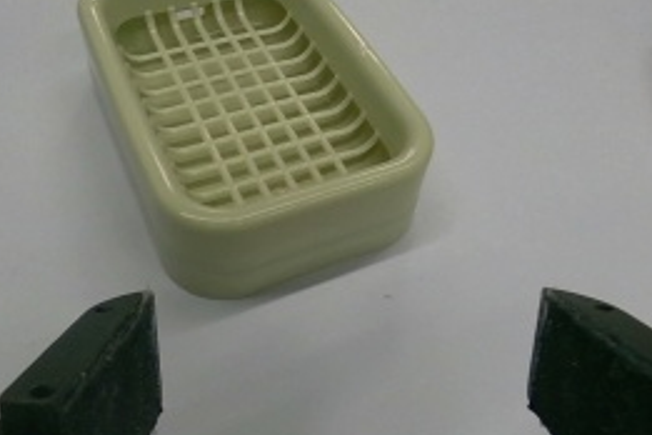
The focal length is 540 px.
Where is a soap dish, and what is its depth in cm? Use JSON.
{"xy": [251, 131], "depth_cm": 17.4}
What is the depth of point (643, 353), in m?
0.075
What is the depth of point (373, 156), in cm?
17.2
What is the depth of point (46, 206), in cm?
17.5
